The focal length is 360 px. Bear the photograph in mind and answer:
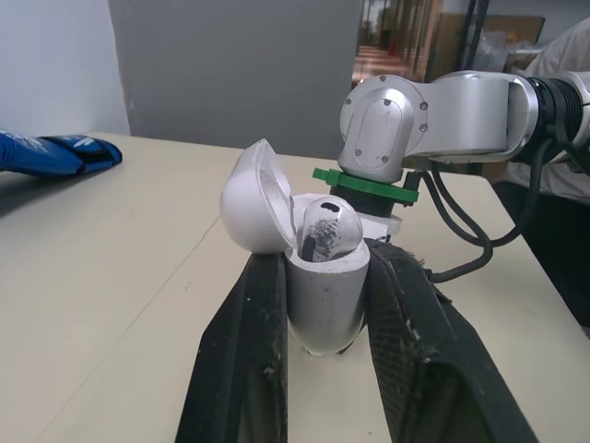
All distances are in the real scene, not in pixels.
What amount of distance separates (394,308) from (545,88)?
0.253 meters

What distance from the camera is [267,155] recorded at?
9.1cm

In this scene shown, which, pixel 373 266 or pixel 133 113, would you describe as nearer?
pixel 373 266

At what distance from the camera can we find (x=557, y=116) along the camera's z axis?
24.2 cm

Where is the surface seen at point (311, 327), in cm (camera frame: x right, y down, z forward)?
(0.3, 2.4, 8.5)

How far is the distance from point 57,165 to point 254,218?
1.795ft

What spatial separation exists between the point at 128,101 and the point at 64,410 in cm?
78.8

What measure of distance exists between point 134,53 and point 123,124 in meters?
0.158

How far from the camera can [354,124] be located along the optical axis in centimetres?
23.6

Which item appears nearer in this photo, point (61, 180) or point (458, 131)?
point (458, 131)

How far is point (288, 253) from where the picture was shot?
3.21 inches

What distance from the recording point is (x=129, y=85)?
841 mm

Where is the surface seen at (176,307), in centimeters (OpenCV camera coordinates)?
(-10.5, 7.5, 31.8)

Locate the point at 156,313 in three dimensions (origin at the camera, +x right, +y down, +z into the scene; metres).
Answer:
(-0.120, 0.078, 0.310)

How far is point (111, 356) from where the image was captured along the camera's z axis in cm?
26.9

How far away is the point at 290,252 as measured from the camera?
82 mm

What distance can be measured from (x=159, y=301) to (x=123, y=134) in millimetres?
675

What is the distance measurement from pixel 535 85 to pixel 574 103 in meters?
0.037

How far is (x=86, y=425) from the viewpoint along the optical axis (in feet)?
0.738

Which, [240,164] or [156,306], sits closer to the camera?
[240,164]

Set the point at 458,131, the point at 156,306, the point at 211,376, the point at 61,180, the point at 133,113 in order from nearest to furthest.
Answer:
the point at 211,376, the point at 458,131, the point at 156,306, the point at 61,180, the point at 133,113

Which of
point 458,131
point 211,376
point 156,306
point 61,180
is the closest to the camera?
point 211,376

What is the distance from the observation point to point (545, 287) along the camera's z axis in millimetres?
359
